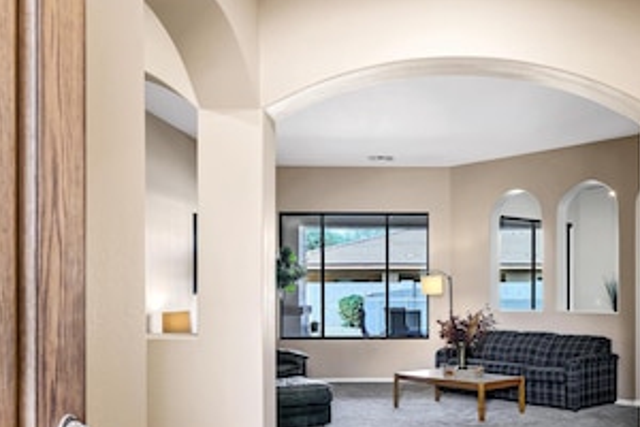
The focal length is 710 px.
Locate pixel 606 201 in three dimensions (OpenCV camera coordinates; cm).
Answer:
(412, -20, 973)

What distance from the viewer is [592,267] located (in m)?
9.68

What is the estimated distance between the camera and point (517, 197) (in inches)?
411

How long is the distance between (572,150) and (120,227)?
7.28 meters

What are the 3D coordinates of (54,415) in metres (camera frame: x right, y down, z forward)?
(-0.38, 0.30, 1.12)

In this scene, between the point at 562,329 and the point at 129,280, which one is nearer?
the point at 129,280

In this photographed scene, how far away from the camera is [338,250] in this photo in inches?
407

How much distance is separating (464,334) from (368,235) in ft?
10.5

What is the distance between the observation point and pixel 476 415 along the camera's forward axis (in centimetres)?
687

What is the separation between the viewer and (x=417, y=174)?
9.96 m

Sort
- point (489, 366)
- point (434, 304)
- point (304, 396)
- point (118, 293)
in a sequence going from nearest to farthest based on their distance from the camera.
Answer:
point (118, 293) < point (304, 396) < point (489, 366) < point (434, 304)

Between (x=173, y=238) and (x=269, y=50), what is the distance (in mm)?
4476

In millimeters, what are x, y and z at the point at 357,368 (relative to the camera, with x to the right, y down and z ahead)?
(528, 2148, 9756)

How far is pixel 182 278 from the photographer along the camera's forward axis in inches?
332

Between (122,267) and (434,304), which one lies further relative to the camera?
(434,304)

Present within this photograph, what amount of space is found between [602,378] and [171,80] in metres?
5.42

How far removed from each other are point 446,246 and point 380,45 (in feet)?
20.1

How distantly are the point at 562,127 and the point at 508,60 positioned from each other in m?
4.01

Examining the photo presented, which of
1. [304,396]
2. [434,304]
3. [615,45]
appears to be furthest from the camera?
[434,304]

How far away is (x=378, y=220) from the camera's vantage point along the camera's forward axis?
1015 cm

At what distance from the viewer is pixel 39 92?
1146mm

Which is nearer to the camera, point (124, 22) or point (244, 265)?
point (124, 22)

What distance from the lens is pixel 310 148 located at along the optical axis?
8937mm
